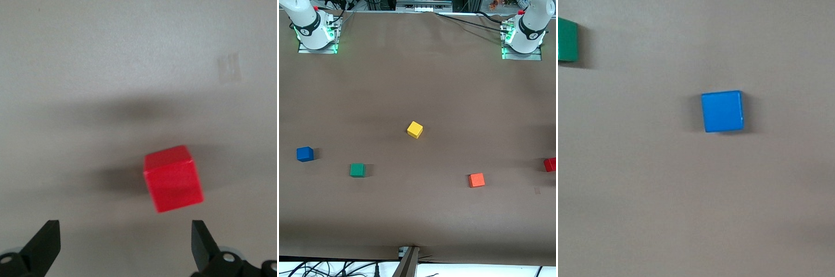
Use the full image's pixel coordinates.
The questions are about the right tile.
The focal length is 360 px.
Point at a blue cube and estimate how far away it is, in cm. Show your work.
Pixel: (723, 111)
Opposite edges: (702, 114), (744, 110)
Size in the image = sqrt((744 - 702)^2 + (114 - 110)^2) = 42 px
Physical size ≈ 5.3 cm
Distance from the camera = focal length * physical size / size in the image = 360 * 5.3 / 42 = 45.4 cm
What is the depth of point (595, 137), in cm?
51.5
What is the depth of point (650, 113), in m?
0.51
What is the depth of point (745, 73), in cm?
48.8
